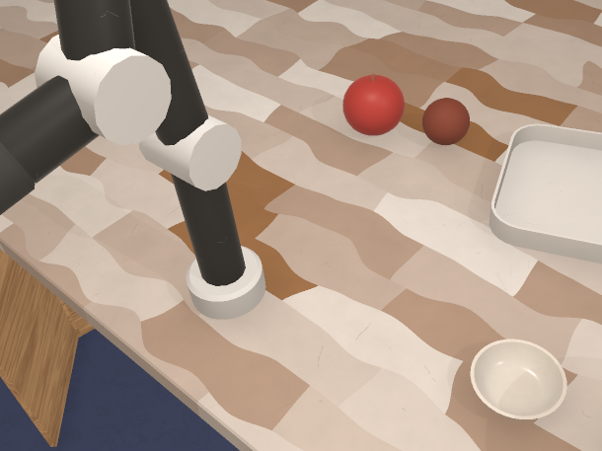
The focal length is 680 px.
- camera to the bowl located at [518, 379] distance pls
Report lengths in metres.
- Estimated at 0.580 meters.
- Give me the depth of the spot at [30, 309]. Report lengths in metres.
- I'd say 1.551 meters.
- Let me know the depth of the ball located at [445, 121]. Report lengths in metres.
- Roughly 0.785 meters.
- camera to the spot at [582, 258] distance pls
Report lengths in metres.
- Roughly 0.671 meters.
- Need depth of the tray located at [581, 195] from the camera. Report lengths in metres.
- Somewhere near 0.734 meters.
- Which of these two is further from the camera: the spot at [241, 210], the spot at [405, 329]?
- The spot at [241, 210], I'd say.
